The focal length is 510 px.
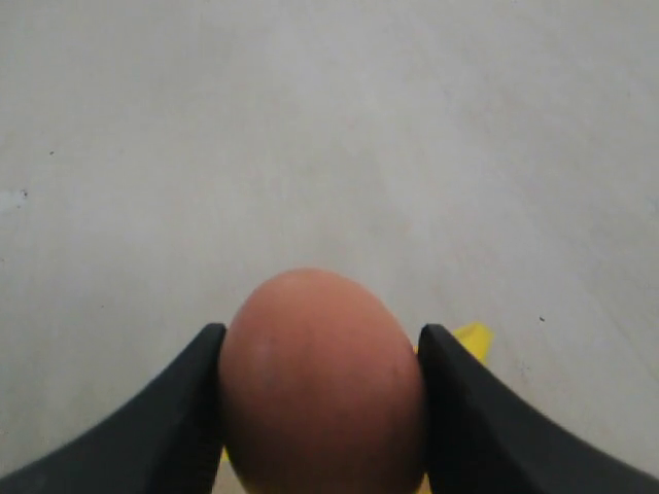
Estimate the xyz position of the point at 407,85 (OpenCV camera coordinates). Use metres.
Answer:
(0.051, -0.091, 0.328)

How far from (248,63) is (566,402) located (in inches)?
12.07

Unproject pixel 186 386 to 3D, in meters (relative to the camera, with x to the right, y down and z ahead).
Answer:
(-0.024, 0.028, 0.088)

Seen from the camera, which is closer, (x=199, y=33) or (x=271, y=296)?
(x=271, y=296)

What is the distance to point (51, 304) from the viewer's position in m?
0.253

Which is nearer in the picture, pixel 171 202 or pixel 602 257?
pixel 602 257

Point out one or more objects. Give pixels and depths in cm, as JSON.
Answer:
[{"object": "brown egg", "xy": [321, 382], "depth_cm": 8.5}]

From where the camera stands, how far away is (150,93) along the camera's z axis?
37.3 cm

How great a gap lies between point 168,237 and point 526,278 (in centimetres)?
17.9

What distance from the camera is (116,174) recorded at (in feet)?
1.033

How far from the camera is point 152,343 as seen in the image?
0.748 ft

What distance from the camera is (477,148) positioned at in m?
0.278

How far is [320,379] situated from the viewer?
3.37 inches

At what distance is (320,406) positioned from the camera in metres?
0.084

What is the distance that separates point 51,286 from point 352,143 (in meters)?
0.178

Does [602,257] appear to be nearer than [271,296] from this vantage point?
No

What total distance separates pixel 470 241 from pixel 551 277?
0.124 feet

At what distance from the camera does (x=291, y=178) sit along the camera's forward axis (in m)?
0.286
